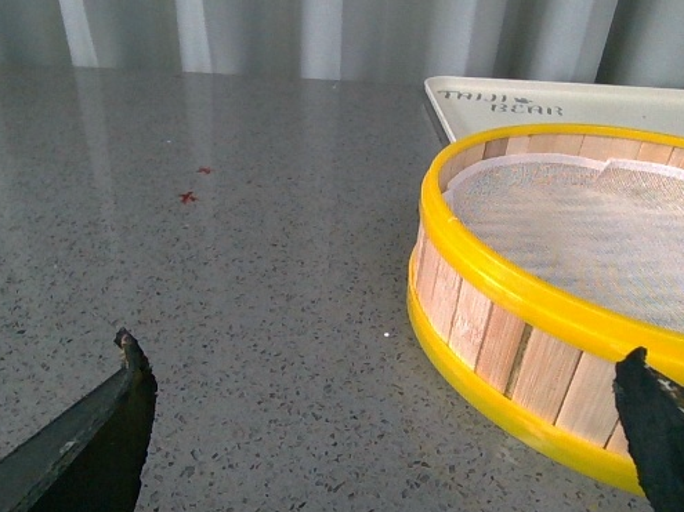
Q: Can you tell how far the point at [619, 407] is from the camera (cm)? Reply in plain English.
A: From the viewpoint of this photo, the point at [619, 407] is 10.0 cm away.
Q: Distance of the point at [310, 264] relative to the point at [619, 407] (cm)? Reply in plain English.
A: A string stretched from the point at [619, 407] to the point at [310, 264] would measure 23.0 cm.
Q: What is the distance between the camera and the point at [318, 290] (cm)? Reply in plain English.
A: Judging by eye, the point at [318, 290] is 29.7 cm from the camera.
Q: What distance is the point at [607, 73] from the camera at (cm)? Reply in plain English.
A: The point at [607, 73] is at a depth of 71.2 cm.
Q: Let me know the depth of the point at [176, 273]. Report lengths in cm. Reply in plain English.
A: The camera is separated from the point at [176, 273] by 30.3 cm.
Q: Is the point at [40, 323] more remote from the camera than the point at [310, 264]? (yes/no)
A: no
